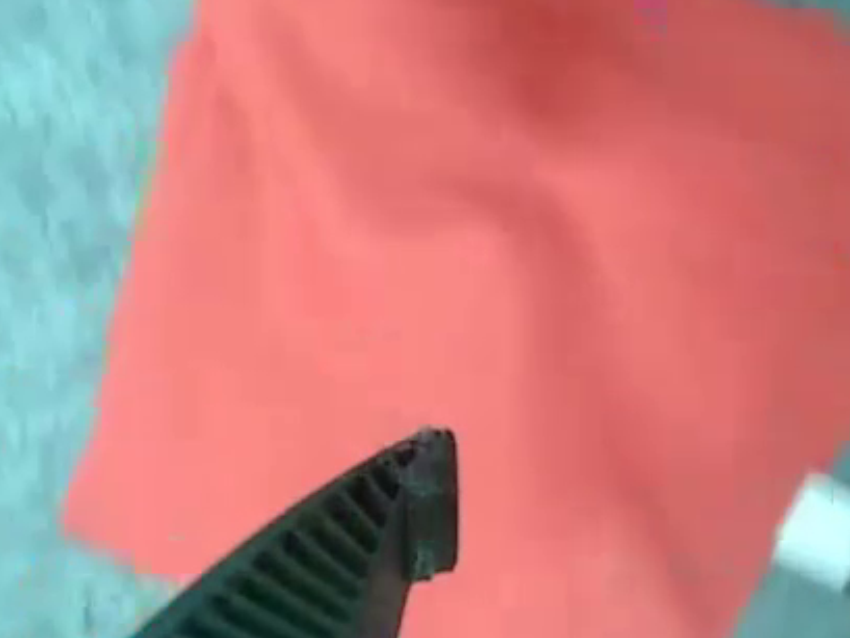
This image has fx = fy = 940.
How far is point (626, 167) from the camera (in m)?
0.19
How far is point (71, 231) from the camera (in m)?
0.22
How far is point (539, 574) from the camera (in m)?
0.23
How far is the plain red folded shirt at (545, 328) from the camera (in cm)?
20.8
